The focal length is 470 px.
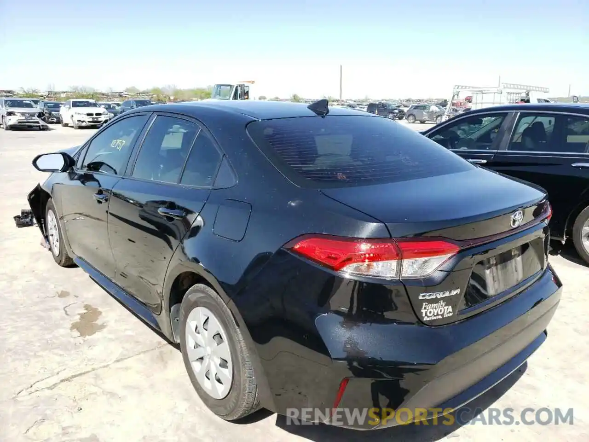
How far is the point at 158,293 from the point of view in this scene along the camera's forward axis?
2920 millimetres

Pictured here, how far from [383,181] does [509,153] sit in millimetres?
3498

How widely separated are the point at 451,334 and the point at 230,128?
1.60 m

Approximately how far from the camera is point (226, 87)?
3134 cm

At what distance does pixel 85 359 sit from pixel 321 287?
2105mm

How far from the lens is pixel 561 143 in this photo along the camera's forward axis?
16.4ft

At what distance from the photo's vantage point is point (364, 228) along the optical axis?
1.91 meters

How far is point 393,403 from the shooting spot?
190 centimetres

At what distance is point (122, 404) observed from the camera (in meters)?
2.74

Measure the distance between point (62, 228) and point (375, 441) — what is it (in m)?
3.50

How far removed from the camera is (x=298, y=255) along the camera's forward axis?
202cm

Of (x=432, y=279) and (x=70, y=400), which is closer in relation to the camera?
(x=432, y=279)

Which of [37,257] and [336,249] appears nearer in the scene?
[336,249]

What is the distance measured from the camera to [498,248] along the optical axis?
216 cm

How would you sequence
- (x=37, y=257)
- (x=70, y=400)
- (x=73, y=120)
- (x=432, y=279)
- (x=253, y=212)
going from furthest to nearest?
(x=73, y=120) → (x=37, y=257) → (x=70, y=400) → (x=253, y=212) → (x=432, y=279)

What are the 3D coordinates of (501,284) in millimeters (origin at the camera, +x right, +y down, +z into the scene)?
(998, 305, 2256)

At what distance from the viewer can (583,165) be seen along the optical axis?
471 centimetres

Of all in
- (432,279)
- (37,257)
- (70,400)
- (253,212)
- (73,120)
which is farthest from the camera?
(73,120)

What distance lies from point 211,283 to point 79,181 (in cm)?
228

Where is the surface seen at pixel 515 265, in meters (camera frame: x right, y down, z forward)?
(1.10, 0.22, 2.34)

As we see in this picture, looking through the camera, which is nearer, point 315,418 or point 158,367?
point 315,418

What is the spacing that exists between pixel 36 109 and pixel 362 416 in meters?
30.1

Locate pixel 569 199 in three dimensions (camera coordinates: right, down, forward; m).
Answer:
(2.83, -0.22, 4.81)
